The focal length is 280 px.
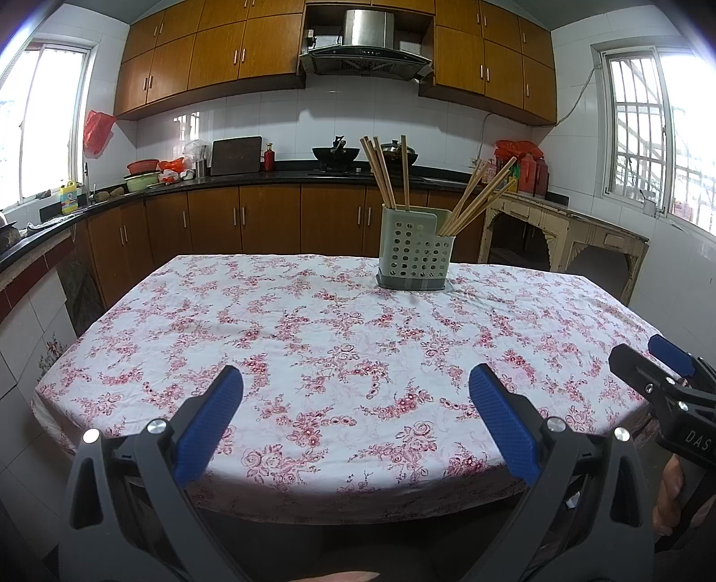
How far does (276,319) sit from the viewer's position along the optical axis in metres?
0.377

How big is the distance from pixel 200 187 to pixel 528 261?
194.8 cm

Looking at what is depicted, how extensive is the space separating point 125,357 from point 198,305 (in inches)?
6.17

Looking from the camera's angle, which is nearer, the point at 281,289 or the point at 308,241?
the point at 281,289

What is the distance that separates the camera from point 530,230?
1589mm

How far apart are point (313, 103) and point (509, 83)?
1496 mm

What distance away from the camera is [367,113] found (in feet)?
5.783

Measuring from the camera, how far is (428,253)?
1.511 feet

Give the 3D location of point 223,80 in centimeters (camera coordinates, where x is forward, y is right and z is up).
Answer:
(126.3, -89.6, 141.2)

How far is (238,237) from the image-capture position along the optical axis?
1562 millimetres

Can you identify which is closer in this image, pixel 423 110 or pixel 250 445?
pixel 250 445

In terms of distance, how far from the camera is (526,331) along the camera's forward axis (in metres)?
0.379

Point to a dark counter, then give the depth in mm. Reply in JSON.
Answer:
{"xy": [251, 179], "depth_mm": 1436}

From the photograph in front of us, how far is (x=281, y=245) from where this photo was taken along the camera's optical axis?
1613 mm

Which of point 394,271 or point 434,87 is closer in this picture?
point 394,271

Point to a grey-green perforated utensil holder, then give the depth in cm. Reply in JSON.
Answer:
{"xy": [415, 258], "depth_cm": 46.7}

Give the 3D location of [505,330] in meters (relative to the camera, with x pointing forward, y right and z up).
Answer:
(0.380, 0.231, -0.060)

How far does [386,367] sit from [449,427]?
0.101 meters

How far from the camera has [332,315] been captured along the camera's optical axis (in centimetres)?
39.5
